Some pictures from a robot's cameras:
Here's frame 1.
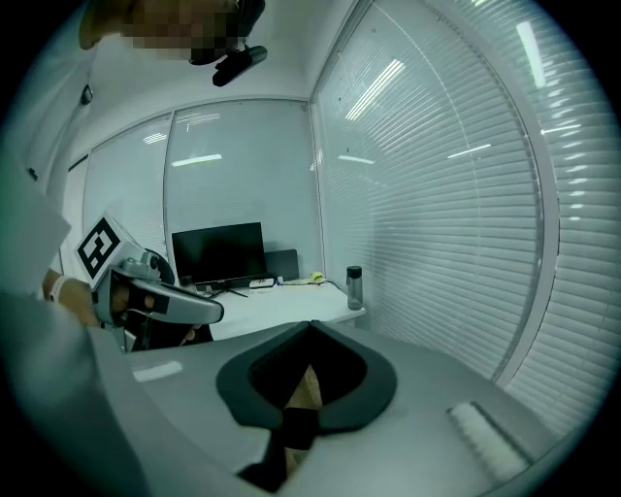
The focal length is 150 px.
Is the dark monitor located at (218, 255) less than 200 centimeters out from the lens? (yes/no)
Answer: yes
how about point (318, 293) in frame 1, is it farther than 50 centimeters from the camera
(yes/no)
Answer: yes
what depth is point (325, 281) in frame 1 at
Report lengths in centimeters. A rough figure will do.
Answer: 105 centimeters
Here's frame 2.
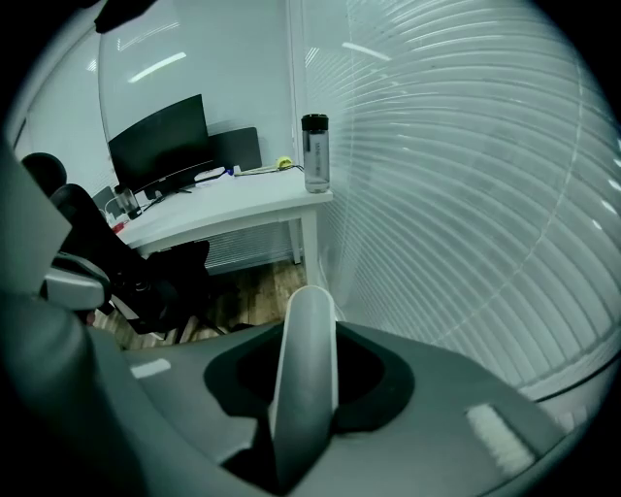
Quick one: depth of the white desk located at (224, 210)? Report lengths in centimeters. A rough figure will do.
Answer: 37 centimeters
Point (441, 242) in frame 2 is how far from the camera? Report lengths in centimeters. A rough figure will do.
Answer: 19 centimeters
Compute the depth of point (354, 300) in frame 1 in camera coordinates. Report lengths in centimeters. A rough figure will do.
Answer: 63 centimeters
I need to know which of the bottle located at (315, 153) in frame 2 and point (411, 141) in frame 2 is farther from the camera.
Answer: the bottle located at (315, 153) in frame 2
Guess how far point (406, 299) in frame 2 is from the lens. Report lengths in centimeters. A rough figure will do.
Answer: 29 centimeters
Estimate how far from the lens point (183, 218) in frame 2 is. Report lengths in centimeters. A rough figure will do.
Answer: 35 centimeters
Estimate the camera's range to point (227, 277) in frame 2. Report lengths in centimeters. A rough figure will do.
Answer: 119 centimeters
